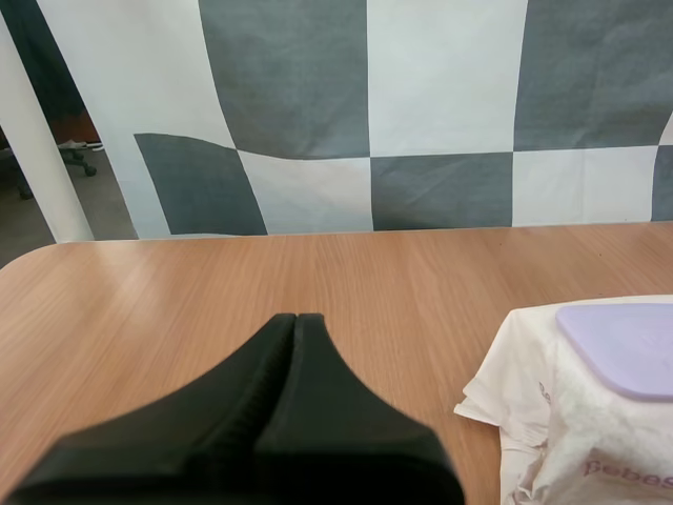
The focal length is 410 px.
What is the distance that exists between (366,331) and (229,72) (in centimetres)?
28.6

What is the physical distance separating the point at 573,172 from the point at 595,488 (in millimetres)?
358

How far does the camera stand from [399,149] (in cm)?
43.9

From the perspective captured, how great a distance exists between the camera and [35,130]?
0.403 m

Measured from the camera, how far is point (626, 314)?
0.662ft

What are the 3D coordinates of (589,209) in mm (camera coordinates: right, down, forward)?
(274, -46, 454)

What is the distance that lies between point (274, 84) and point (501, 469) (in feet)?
1.238

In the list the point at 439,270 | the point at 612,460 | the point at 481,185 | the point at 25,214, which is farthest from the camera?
the point at 25,214

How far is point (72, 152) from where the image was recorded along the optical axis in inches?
111.27

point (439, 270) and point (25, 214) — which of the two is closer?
point (439, 270)

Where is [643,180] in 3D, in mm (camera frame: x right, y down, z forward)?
(329, -78, 446)

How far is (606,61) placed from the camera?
40.8cm

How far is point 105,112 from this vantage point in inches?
17.06

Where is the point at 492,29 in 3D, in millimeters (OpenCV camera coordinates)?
(147, -219, 401)

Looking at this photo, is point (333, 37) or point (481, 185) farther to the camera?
point (481, 185)

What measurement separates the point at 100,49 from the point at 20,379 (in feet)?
1.019

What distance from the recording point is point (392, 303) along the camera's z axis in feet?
1.155

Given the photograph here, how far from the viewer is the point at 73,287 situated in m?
0.387

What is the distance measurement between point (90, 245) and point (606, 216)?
0.579 meters

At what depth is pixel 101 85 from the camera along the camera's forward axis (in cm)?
41.9

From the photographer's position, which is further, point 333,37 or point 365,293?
point 333,37

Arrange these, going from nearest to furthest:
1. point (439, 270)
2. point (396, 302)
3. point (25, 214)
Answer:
point (396, 302), point (439, 270), point (25, 214)

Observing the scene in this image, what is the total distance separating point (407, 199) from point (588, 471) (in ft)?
1.044
